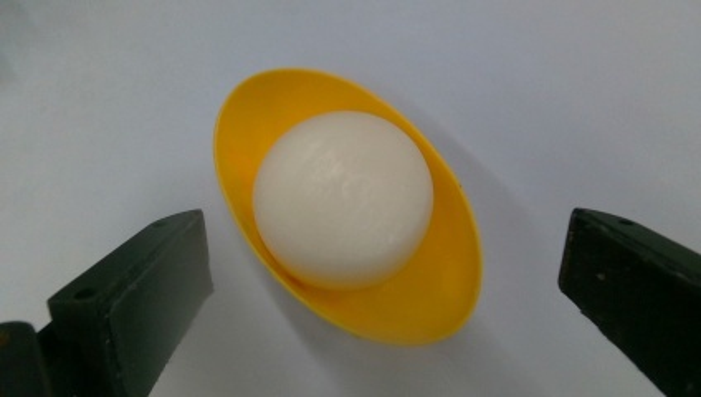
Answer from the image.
From where the picture was taken, pixel column 602, row 310 is about 8 centimeters away.
Measured from the camera, pixel column 228, row 280 is 18 centimeters away.
Seen from the camera, pixel column 548, row 93 lies at a depth of 20 centimeters.
Of pixel column 260, row 55 and pixel column 217, row 229, the camera is farther from pixel column 260, row 55.
Looking through the camera, pixel column 635, row 326 is about 7 centimeters away.
From where the picture was taken, pixel column 209, row 118 is about 22 centimeters away.
The straight-line distance between pixel column 260, row 55 and pixel column 217, row 229 is 12 centimeters.
The distance from pixel column 209, row 118 to pixel column 602, row 310 is 21 centimeters.
